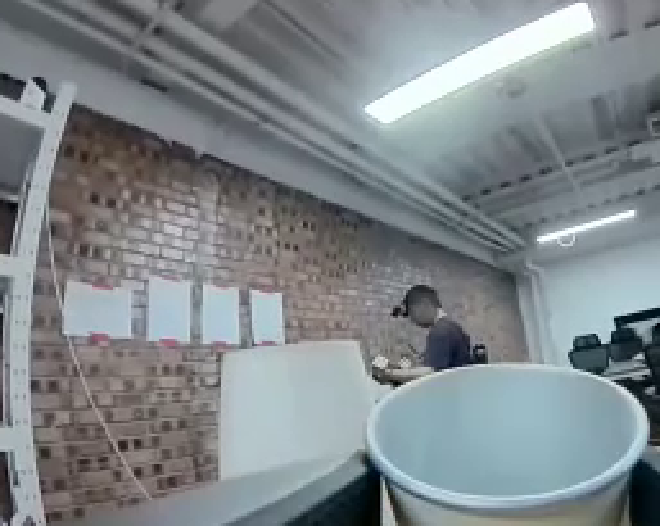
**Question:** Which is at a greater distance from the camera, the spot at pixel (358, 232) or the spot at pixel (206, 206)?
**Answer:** The farther one is the spot at pixel (358, 232).

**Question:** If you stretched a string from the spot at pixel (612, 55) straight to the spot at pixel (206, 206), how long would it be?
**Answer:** Just about 8.3 feet.

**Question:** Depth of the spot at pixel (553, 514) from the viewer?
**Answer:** 0.2 feet.

